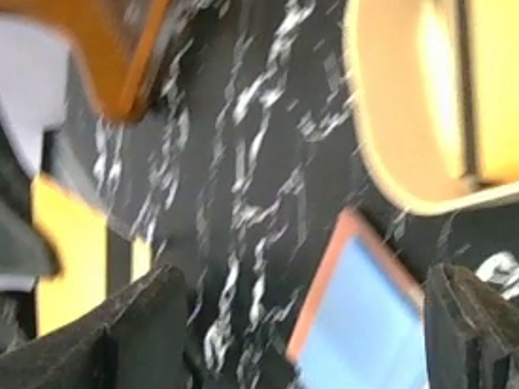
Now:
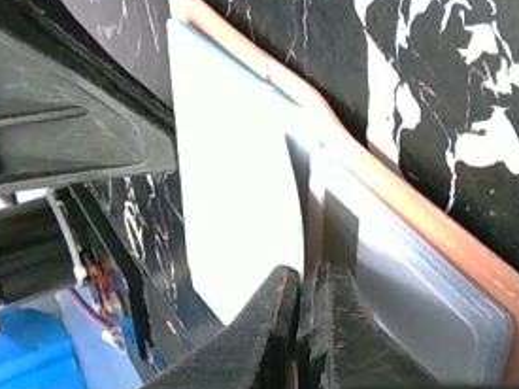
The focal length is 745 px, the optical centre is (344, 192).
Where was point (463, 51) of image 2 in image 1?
out of view
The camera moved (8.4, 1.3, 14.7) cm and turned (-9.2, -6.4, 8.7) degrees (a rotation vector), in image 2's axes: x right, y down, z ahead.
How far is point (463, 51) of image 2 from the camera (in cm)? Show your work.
In image 1: out of view, so can't triangulate
Estimated depth ≈ 12.3 cm
